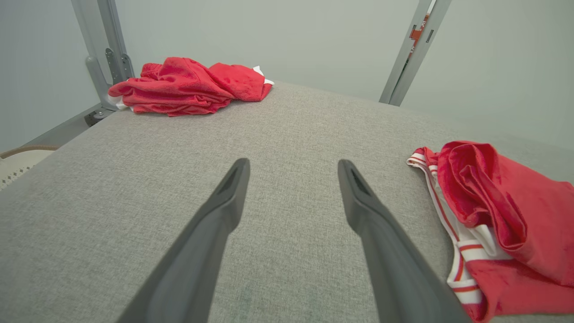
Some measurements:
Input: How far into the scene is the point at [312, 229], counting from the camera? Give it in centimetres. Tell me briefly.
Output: Roughly 19.7 centimeters.
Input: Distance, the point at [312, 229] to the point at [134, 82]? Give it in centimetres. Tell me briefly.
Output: About 29.6 centimeters apart.
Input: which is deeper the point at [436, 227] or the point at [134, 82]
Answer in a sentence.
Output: That would be the point at [134, 82].
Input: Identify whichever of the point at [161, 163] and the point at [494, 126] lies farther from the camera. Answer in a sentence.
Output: The point at [494, 126] is the farther one.
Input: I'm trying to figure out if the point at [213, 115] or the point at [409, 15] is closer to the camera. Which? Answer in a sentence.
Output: It looks like the point at [213, 115] is nearer.
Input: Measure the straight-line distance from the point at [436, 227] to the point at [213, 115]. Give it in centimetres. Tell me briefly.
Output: Roughly 30.4 centimeters.
